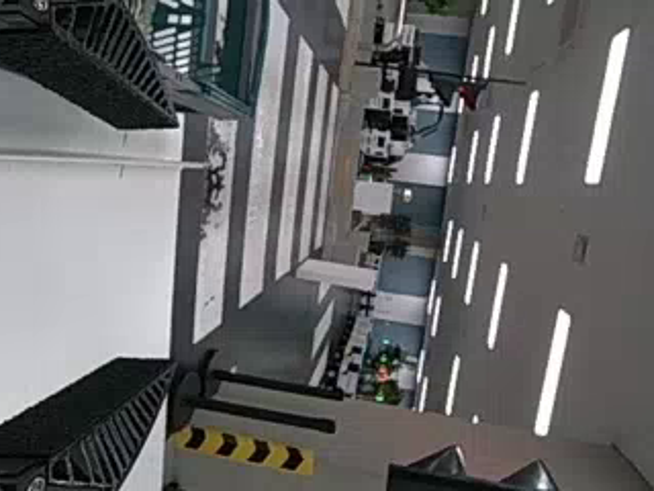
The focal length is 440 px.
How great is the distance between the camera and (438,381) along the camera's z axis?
404.52 inches

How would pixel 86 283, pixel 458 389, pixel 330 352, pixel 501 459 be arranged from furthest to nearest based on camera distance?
1. pixel 330 352
2. pixel 458 389
3. pixel 501 459
4. pixel 86 283

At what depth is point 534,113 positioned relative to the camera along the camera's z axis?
229.17 inches

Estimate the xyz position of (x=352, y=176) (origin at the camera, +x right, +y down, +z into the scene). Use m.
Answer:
(0.446, -1.190, 7.701)

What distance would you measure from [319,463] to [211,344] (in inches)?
39.41

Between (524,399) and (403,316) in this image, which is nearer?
(524,399)

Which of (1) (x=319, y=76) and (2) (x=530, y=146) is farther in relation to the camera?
(2) (x=530, y=146)

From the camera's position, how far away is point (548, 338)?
4.27 m

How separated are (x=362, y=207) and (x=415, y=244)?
600.8 cm

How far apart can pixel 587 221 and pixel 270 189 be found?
8.967 feet

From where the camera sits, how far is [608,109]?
361.9 cm

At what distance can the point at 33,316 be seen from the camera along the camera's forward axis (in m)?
0.42

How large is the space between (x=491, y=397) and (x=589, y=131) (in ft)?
12.13

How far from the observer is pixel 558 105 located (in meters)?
4.92

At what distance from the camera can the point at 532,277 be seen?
5044 millimetres

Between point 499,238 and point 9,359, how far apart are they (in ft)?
23.26

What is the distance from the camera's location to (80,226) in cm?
46.9

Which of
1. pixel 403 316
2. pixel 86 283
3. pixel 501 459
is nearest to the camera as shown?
pixel 86 283

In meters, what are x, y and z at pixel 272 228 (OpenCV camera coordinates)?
(-0.469, -0.151, 3.873)

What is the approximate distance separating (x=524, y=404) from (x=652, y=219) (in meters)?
2.66

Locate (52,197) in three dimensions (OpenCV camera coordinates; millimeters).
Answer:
(-262, -46, 425)

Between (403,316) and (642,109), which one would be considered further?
(403,316)

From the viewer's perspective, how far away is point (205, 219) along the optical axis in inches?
99.12
